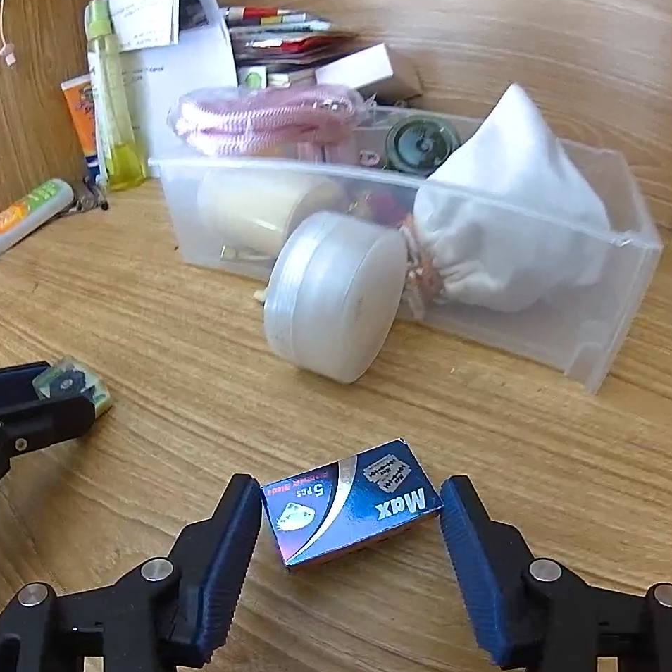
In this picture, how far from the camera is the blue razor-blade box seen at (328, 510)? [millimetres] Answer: Roughly 115 millimetres.
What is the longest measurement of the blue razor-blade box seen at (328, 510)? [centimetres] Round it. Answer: It comes to about 5 centimetres.
